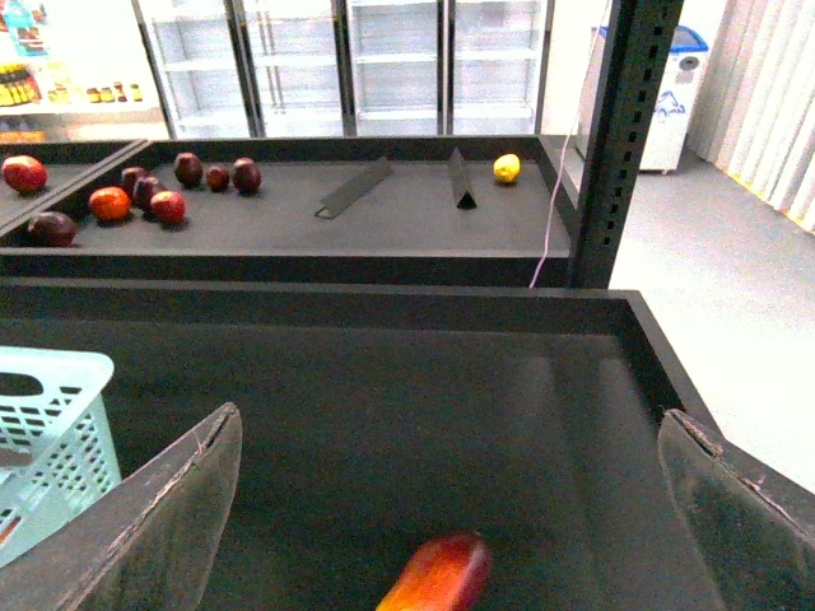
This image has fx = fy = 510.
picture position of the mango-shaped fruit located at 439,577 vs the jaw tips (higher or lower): lower
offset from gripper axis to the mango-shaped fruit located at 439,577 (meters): right: 0.019, then down: 0.347
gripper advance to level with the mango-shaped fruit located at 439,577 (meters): 0.186
